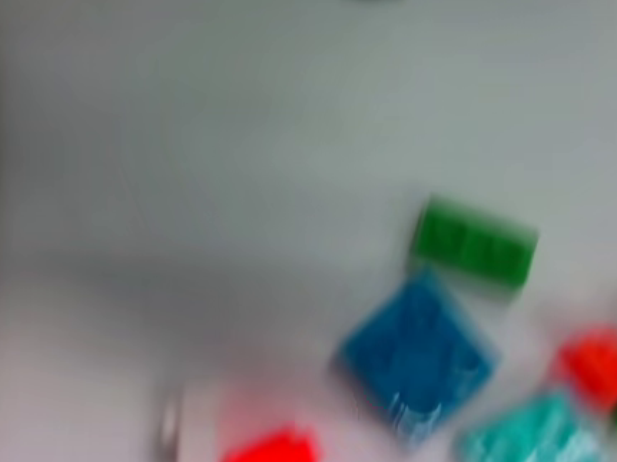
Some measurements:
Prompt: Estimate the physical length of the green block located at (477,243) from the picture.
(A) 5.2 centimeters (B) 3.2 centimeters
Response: (B) 3.2 centimeters

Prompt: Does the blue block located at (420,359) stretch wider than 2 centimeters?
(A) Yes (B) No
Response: (A) Yes

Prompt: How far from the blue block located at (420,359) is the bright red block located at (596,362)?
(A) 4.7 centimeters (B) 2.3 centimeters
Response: (A) 4.7 centimeters

